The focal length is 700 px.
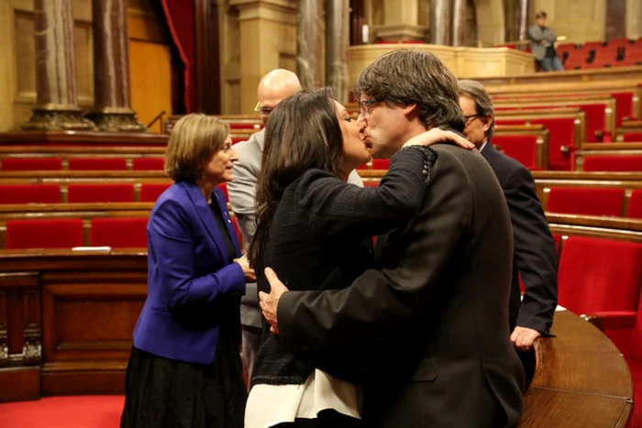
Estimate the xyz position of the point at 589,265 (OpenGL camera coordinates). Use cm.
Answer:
(101, -19, -263)

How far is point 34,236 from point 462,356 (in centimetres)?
284

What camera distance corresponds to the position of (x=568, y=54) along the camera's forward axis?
40.9ft

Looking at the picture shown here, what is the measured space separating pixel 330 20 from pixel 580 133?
486 cm

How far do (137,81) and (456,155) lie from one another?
29.6 ft

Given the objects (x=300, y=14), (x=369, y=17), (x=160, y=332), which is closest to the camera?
(x=160, y=332)

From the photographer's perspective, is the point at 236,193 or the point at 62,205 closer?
the point at 236,193

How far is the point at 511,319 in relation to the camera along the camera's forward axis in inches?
62.5

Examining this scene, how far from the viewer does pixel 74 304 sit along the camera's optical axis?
119 inches

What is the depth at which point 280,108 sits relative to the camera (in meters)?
1.29

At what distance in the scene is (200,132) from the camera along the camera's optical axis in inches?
77.5

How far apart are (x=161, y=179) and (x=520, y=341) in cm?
344

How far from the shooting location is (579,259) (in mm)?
2678

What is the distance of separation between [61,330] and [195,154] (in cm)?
147

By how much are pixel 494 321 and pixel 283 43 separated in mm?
9265

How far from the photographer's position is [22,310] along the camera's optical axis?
2.95 meters

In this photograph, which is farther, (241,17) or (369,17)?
(369,17)

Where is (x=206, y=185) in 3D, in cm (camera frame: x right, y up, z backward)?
(-33, 8, -202)

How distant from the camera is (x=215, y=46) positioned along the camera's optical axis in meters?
10.0

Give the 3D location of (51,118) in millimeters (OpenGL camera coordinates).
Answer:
(-2591, 918, -6742)

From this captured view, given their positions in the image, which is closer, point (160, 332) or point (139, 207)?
point (160, 332)

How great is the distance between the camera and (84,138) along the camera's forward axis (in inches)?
265

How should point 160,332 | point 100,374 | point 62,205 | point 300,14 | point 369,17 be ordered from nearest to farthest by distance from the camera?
point 160,332
point 100,374
point 62,205
point 300,14
point 369,17
